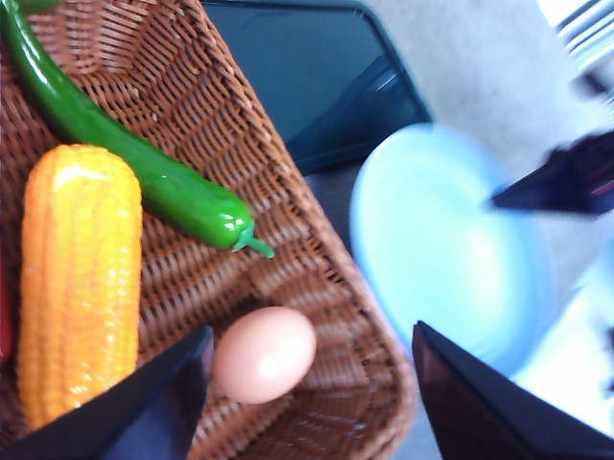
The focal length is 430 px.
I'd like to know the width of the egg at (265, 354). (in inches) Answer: About 2.3 inches.
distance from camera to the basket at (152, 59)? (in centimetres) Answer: About 27.0 centimetres.
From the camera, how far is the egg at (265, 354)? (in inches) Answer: About 8.4 inches.
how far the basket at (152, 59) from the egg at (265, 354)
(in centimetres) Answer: About 19.1 centimetres.
